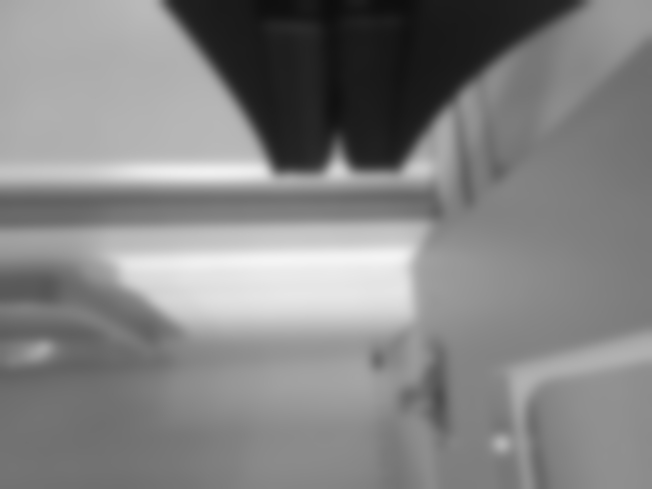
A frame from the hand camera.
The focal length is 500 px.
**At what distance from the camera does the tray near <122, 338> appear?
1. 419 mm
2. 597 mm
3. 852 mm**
1. 419 mm

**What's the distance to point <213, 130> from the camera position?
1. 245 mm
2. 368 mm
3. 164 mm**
2. 368 mm

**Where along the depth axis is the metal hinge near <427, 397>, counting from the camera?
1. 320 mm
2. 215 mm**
1. 320 mm

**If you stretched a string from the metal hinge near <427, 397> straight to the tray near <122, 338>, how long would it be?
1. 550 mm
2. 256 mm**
2. 256 mm

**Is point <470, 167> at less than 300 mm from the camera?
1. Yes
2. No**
2. No

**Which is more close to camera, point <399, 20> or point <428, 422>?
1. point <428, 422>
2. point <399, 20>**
2. point <399, 20>

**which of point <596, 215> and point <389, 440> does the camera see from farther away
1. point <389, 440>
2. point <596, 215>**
1. point <389, 440>

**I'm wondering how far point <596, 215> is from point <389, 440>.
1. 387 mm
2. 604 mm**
2. 604 mm

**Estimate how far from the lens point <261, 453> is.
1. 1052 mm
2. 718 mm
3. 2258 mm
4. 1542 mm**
2. 718 mm

